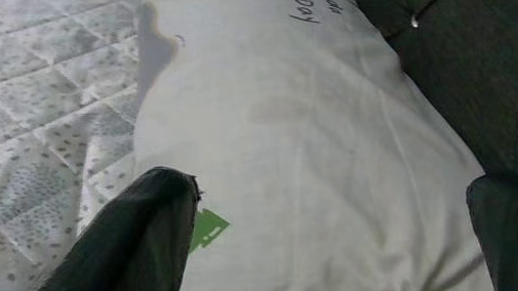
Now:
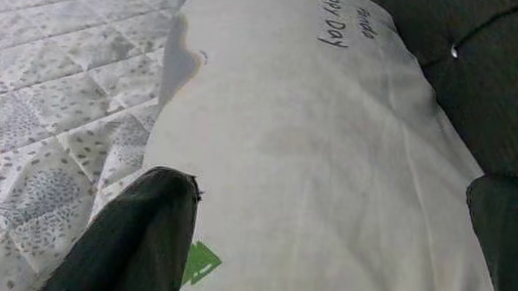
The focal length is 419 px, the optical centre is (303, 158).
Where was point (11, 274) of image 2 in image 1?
[10, 267]
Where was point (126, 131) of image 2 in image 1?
[104, 122]
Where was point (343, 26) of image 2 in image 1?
[311, 3]
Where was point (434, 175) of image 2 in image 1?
[410, 131]
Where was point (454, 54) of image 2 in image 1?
[415, 24]
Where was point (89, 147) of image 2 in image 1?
[68, 139]
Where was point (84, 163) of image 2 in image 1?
[65, 156]
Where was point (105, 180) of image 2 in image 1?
[89, 171]
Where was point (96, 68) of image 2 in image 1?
[63, 61]
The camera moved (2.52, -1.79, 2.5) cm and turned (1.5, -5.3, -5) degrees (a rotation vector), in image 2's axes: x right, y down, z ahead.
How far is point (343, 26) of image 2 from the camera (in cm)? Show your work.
Match in image 1: (311, 3)
Lens distortion: small
Without the rotation = (311, 3) rotated by (-1.5, 5.3, 5) degrees = (363, 17)
Disparity in x = 363 - 343 = 20 px
Pixels from centre = 363 - 303 = 60 px
Depth = (focal length × move right - pixels from centre × move ahead) / disparity = (419 × 2.52 - 60 × 2.5) / 20 = (1055.88 - 150) / 20 = 905.88 / 20 = 45.3 cm
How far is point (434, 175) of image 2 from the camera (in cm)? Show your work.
Match in image 1: (410, 131)
Lens distortion: small
Without the rotation = (410, 131) rotated by (-1.5, 5.3, 5) degrees = (454, 153)
Disparity in y = 153 - 175 = -22 px
Pixels from centre = 153 - 158 = -5 px
Depth = (focal length × move down - pixels from centre × move ahead) / disparity = (419 × (-1.79) - (-5) × 2.5) / (-22) = (-750.01 - (-12.5)) / (-22) = -737.51 / (-22) = 33.5 cm
